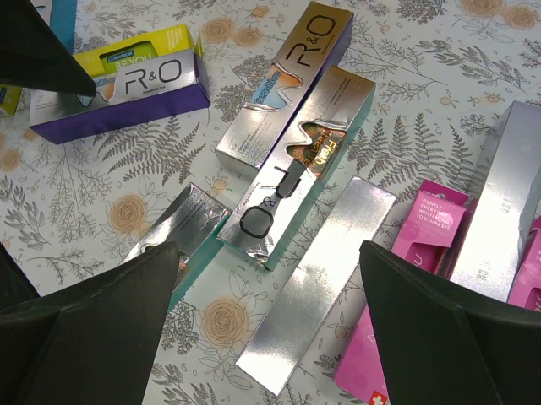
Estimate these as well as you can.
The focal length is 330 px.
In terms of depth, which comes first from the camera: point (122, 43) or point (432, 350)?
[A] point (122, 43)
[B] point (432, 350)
B
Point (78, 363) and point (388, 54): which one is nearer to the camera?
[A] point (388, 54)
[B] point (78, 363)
B
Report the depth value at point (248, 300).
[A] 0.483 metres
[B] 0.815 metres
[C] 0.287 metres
C
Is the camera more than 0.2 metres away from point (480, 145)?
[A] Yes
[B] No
A
